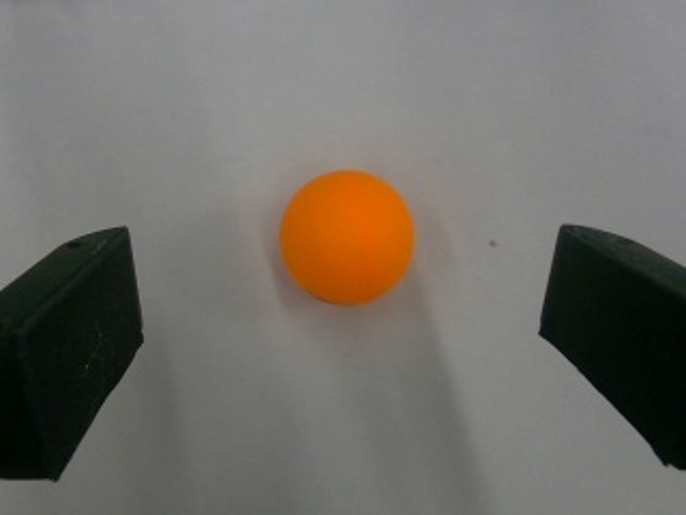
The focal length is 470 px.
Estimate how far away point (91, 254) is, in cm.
8.2
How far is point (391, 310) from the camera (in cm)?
15.7
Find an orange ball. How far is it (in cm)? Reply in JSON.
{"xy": [348, 234], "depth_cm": 12.4}
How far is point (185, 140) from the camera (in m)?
0.165
